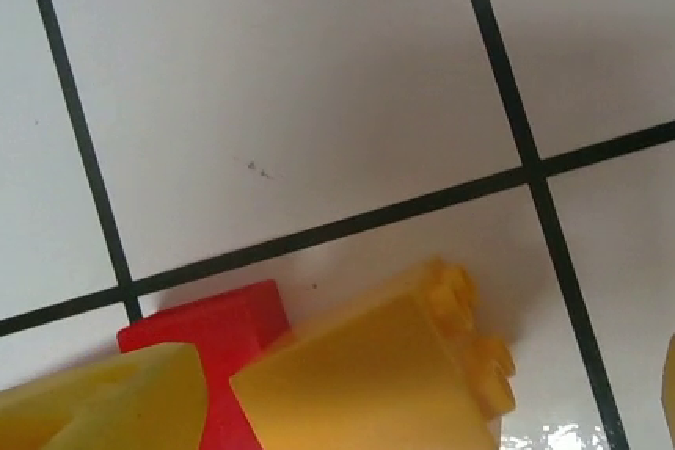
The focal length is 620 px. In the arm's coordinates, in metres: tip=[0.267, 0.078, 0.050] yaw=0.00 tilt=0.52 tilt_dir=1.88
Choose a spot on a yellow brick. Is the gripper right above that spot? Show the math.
Yellow brick: at (379, 405)
Going straight down, the gripper lands at: (441, 350)
Error right in the picture: about -0.011 m
Error up in the picture: about -0.010 m
Picture right, in the arm's axes = (cos(yaw), sin(yaw)) = (cos(0.00), sin(0.00)) = (1.000, 0.000)
Picture up, in the arm's axes = (-sin(yaw), cos(yaw)) = (0.000, 1.000)
Move = error right * picture right + error up * picture up = -0.011 * (1.000, 0.000) + (-0.010) * (0.000, 1.000) = (-0.011, -0.010) m
Goal = tip + move = (0.267, 0.078) + (-0.011, -0.010) = (0.256, 0.068) m
Distance to move = sqrt((-0.011)^2 + (-0.010)^2) = 0.015 m
Lined up (within 0.02 m)? 0.015 < 0.02, so yes
